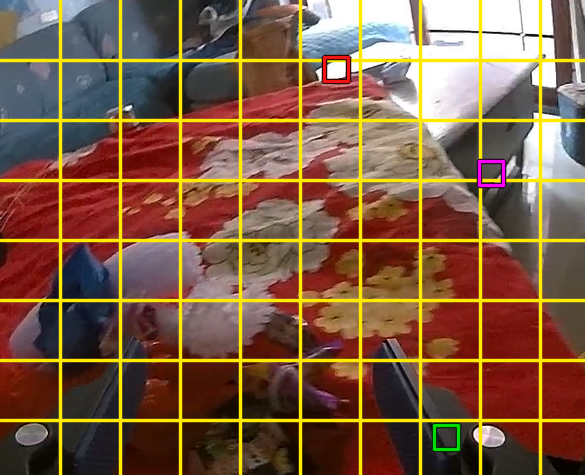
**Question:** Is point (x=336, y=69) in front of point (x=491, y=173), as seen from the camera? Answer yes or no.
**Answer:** No.

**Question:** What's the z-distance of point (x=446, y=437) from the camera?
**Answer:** 3.1in.

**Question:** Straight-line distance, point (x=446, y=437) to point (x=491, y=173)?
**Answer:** 46.5in.

